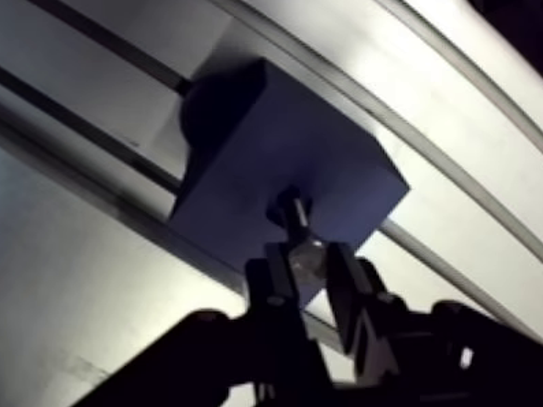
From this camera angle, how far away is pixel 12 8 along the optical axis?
0.792ft

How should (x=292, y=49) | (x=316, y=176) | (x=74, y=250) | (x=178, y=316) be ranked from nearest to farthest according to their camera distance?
(x=316, y=176), (x=292, y=49), (x=74, y=250), (x=178, y=316)

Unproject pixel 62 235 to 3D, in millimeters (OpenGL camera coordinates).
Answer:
(-120, -18, -286)

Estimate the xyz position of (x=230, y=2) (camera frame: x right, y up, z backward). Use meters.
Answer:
(-0.019, 0.102, -0.252)

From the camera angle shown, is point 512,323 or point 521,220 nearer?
point 521,220

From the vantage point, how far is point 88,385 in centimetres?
33.7

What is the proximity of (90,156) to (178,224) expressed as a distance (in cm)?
9.5

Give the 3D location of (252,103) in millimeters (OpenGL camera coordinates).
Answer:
(-7, 39, -202)

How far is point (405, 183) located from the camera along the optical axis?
8.49 inches

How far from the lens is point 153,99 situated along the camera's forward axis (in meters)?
0.267

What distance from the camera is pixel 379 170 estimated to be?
0.212 m

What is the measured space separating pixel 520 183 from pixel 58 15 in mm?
279

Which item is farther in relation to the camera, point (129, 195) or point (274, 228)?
point (129, 195)

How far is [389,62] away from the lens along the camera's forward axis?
0.262 m

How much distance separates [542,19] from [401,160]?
11.1cm

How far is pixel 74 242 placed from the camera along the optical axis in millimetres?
288

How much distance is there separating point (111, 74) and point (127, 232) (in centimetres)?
8.8

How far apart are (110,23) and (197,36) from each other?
0.046 meters

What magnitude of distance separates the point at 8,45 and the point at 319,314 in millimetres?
244

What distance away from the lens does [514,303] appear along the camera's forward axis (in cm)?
32.7

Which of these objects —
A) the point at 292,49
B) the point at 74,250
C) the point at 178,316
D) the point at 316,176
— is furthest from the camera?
the point at 178,316

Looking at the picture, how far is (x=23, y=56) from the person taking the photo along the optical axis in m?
0.253
